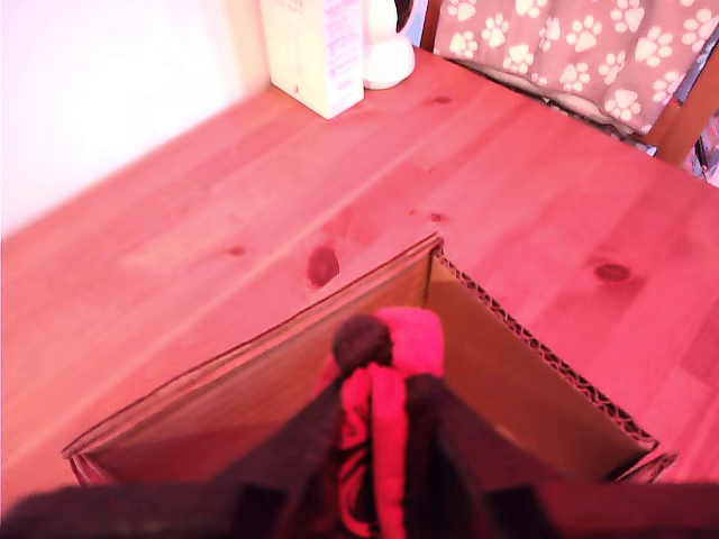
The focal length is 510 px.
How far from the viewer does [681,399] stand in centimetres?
34.3

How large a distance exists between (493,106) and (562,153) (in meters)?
0.10

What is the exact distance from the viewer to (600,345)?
0.37 metres

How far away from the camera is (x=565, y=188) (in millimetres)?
466

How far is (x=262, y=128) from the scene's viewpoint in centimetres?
52.8

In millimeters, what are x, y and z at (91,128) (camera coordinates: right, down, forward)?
(-242, -130, 454)

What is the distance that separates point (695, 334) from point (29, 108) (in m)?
0.54

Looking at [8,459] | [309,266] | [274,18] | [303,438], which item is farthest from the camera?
[274,18]

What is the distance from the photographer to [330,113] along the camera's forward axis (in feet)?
1.75

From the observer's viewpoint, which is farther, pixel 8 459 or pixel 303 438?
pixel 8 459

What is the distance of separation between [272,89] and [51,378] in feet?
1.22

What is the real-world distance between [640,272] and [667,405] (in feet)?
0.37

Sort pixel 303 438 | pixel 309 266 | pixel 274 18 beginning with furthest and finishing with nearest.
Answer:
pixel 274 18
pixel 309 266
pixel 303 438

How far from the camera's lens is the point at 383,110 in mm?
543

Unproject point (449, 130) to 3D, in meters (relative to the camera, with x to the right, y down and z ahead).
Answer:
(0.089, -0.147, 0.521)

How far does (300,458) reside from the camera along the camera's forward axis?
84 millimetres

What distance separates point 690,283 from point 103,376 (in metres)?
0.45

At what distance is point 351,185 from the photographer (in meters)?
0.47

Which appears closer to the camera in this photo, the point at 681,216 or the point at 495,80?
the point at 681,216

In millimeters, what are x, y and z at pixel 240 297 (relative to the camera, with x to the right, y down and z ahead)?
(-96, 18, 399)

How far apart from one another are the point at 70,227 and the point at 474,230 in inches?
13.87

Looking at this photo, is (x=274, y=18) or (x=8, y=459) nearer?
(x=8, y=459)

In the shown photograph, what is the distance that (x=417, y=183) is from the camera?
47.4cm
